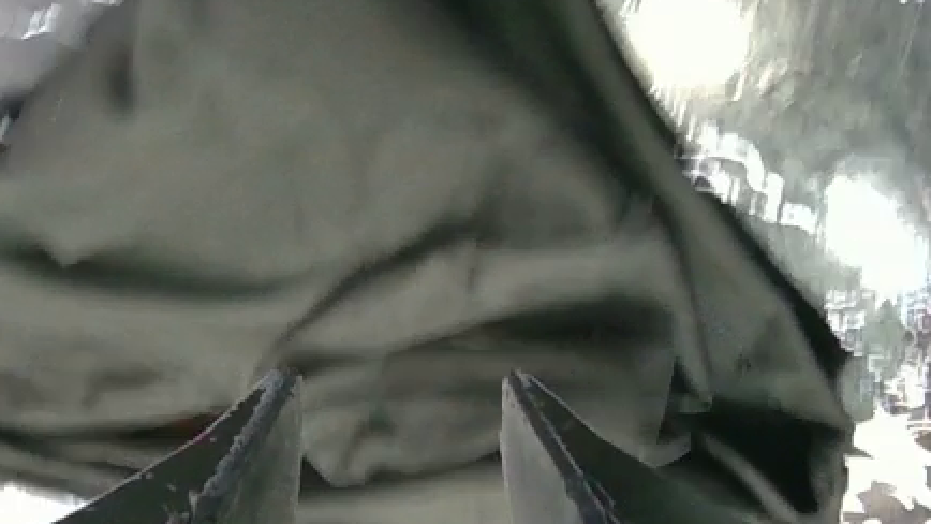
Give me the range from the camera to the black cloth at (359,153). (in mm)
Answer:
Approx. 188 mm.
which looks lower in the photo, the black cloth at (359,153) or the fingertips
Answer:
The fingertips.
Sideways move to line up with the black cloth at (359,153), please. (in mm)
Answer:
Left 9 mm.
